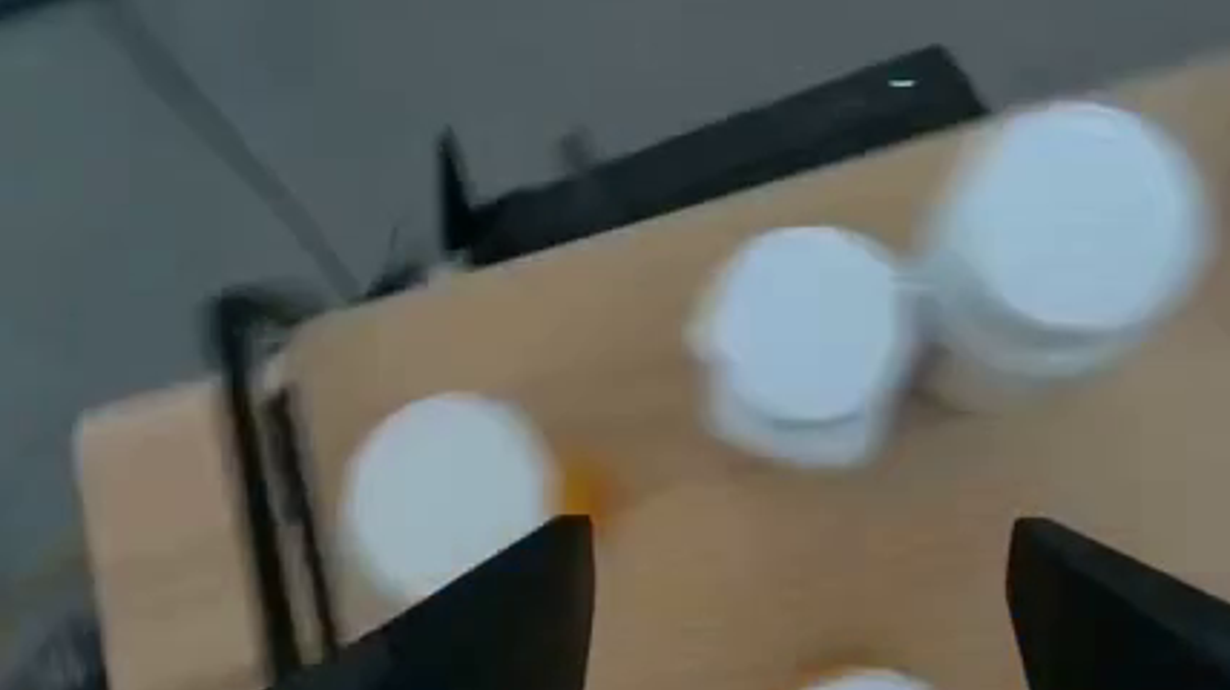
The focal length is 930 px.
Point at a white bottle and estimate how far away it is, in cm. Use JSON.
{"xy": [1067, 231], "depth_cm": 16.5}
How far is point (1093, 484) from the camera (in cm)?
24.7
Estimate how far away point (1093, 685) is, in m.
0.087
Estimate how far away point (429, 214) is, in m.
1.341
